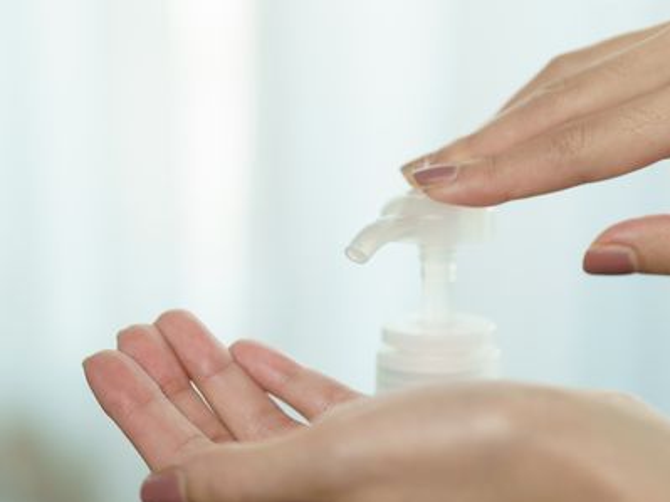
**Which is closer: the pump nozzle at pixel (x=435, y=318), pixel (x=430, y=465)? Use a full sentence.**
Comparing the pump nozzle at pixel (x=435, y=318) with pixel (x=430, y=465), the nearer to the camera is pixel (x=430, y=465).

**Camera-to-pixel (x=455, y=175) range? Use a full sentence.**
The depth of pixel (x=455, y=175) is 42.4cm.

**Pixel (x=418, y=428) is how far from the camera? Use a full sentence.**
The camera is separated from pixel (x=418, y=428) by 34.4cm.

**If you stretched a string from the pump nozzle at pixel (x=435, y=318) straight to pixel (x=455, y=175), how long would it be? Use a full sentence.**
The Euclidean distance from the pump nozzle at pixel (x=435, y=318) to pixel (x=455, y=175) measures 4.6cm.

**Where along the depth axis is pixel (x=669, y=465), counting from the camera? Use a full sentence.**
Pixel (x=669, y=465) has a depth from the camera of 33.5cm.

**Straight-line distance, pixel (x=669, y=465) to pixel (x=418, y=428)? Use a full sentence.**
The real-world distance between pixel (x=669, y=465) and pixel (x=418, y=428) is approximately 5.1cm.

